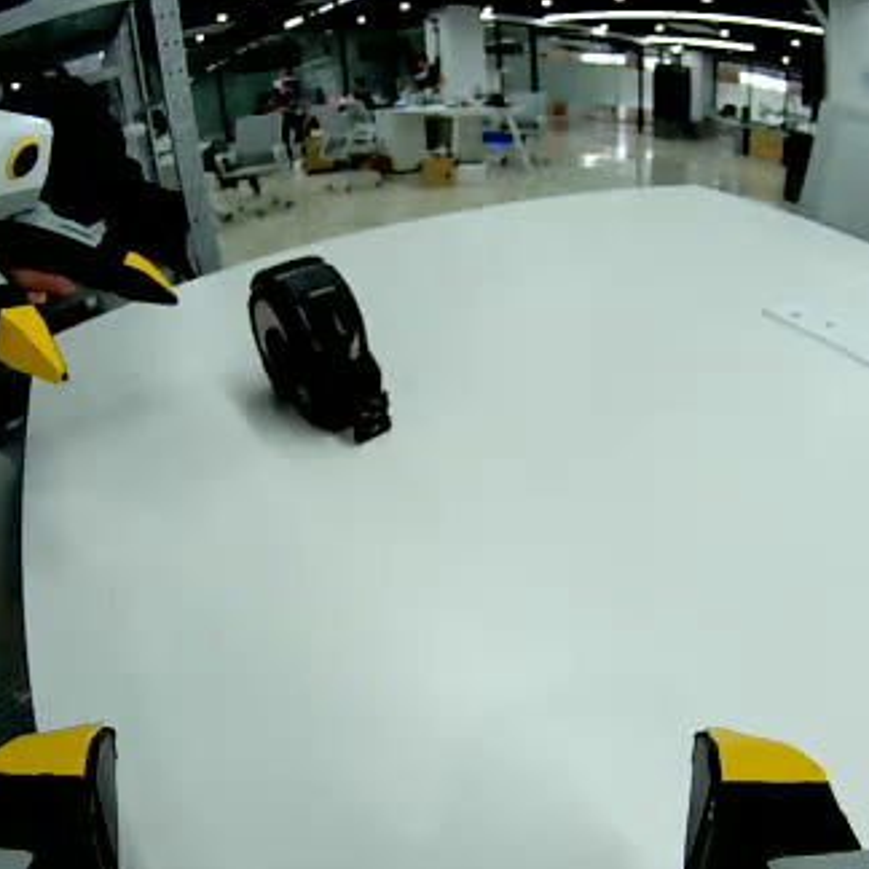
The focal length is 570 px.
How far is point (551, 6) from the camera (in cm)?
460.6
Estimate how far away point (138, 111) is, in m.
1.283
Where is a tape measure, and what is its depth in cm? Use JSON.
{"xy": [304, 315], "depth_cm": 29.6}
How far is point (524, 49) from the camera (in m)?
4.803
